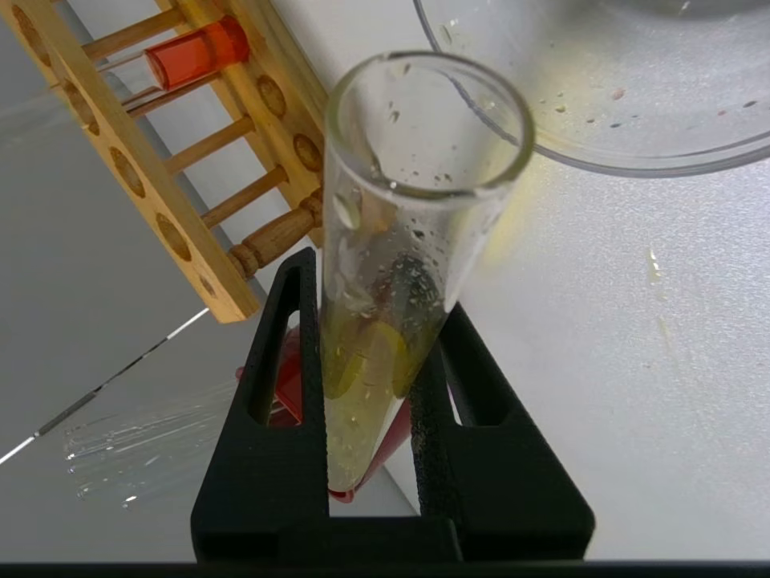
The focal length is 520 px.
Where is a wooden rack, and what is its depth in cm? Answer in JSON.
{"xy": [271, 93], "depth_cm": 23.4}
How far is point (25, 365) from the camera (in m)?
0.366
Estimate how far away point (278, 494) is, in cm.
7.1
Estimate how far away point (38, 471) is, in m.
0.364
